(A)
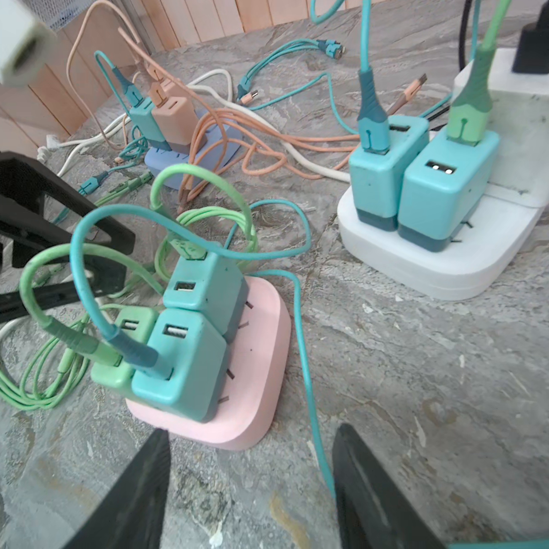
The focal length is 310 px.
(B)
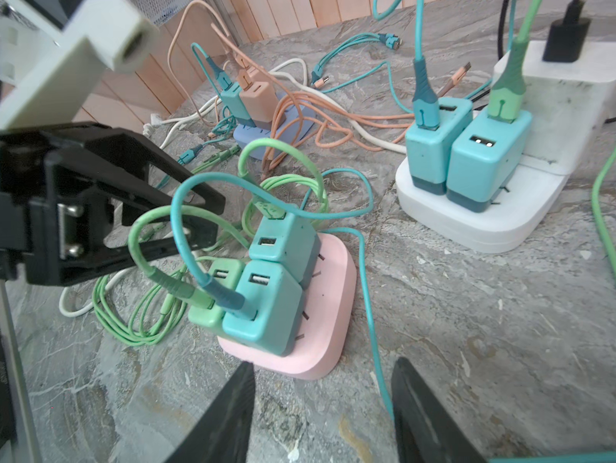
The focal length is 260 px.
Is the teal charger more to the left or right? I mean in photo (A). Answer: Right
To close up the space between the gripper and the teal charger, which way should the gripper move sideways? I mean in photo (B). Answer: Right
